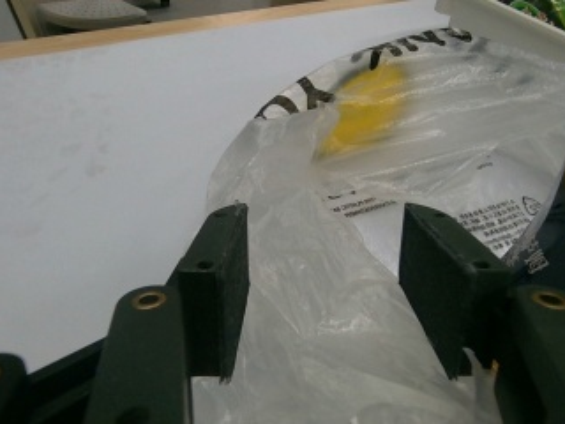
### hey which is further back, the surface at x=94, y=112 or the surface at x=128, y=308
The surface at x=94, y=112.

### How far apart are the surface at x=94, y=112 and the surface at x=36, y=101 in real space, point to point?
0.050m.

### Which one is less deep in the scene, the surface at x=36, y=101 or the surface at x=364, y=182?
The surface at x=364, y=182.

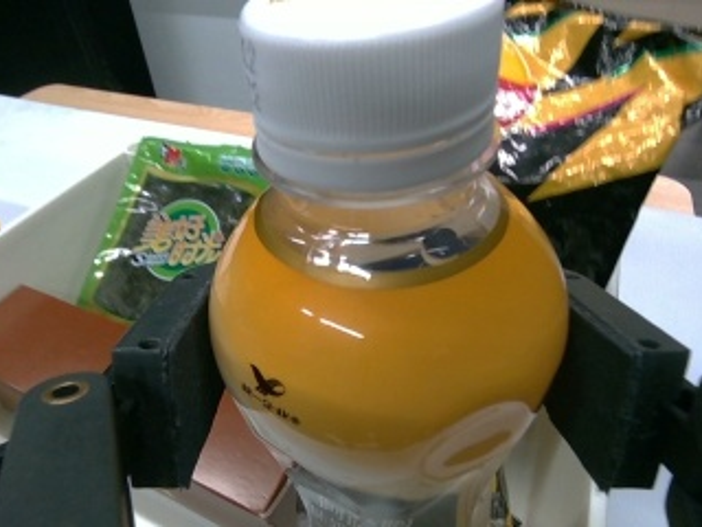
### hey which is further back, the surface at x=303, y=310 or the surface at x=12, y=236
The surface at x=12, y=236.

### How far apart are the surface at x=12, y=236 and the surface at x=295, y=339 in real space, point to point?
0.255m.

### Which one is less deep in the scene, the surface at x=49, y=345 or the surface at x=152, y=387?
The surface at x=152, y=387.

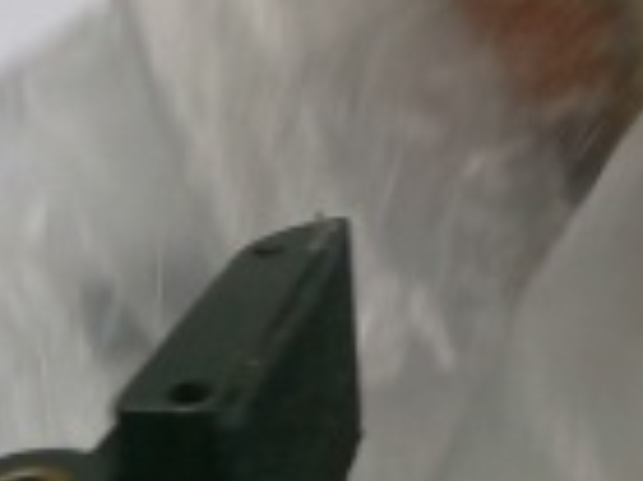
### hey which is further back, the surface at x=261, y=275 or the surface at x=57, y=219
The surface at x=57, y=219.

### How far apart are the surface at x=261, y=275 and the surface at x=57, y=219 in real space, point to point?
0.144m.

### Which one is less deep in the scene, the surface at x=284, y=386 or the surface at x=117, y=316?
The surface at x=284, y=386.

